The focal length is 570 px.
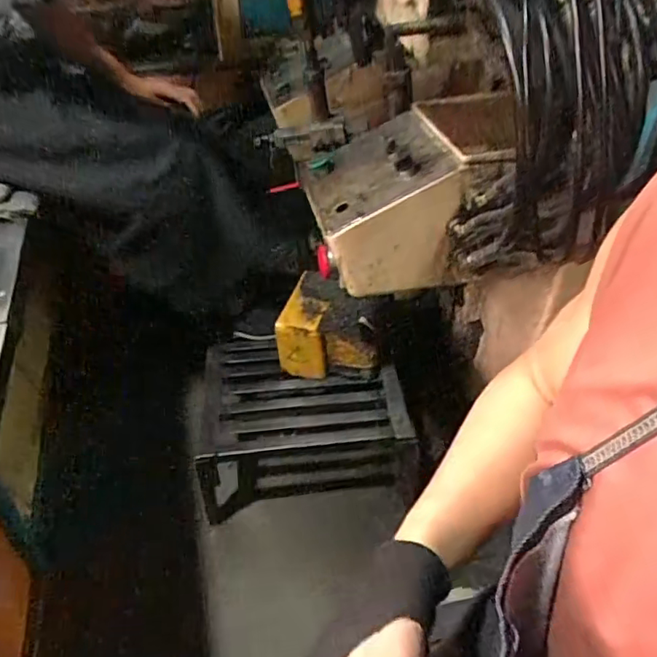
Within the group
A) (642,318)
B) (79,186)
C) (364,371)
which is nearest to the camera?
(642,318)

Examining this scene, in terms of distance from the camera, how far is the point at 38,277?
1.14 meters

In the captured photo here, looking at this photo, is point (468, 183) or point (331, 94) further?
point (331, 94)

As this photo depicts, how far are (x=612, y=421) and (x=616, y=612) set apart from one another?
0.276ft

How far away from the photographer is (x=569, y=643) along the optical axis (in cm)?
28.6

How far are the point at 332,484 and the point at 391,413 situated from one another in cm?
28.4

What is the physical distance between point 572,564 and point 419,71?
3.855 feet

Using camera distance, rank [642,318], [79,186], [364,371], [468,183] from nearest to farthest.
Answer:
1. [642,318]
2. [468,183]
3. [79,186]
4. [364,371]

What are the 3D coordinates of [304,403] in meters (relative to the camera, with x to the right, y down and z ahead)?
(-0.054, 0.172, 1.299)

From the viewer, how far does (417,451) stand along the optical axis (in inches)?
58.34

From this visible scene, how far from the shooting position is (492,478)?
15.76 inches

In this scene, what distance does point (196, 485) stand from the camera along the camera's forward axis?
50.85 inches

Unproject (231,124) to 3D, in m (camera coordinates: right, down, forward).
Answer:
(-0.196, -0.411, 1.146)

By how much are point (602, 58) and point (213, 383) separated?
1.02 metres

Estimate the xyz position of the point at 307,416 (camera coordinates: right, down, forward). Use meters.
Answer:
(-0.048, 0.197, 1.277)

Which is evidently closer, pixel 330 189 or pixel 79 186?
pixel 330 189

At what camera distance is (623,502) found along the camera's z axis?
0.25m

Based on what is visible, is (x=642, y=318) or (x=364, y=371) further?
(x=364, y=371)

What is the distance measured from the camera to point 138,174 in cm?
120.5

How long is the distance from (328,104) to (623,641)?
1.33 meters

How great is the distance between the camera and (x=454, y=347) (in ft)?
4.48

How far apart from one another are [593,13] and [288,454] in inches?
42.76

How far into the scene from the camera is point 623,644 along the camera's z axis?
25.2cm
